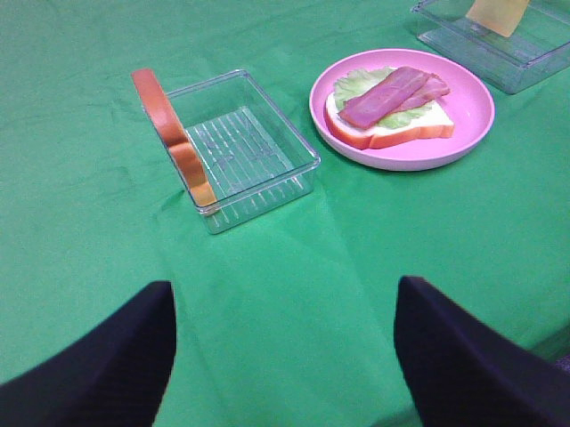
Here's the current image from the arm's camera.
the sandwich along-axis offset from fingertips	0.399 m
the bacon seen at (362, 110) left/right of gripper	right
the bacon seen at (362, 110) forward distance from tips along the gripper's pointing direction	0.400 m
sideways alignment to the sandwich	right: 0.121 m
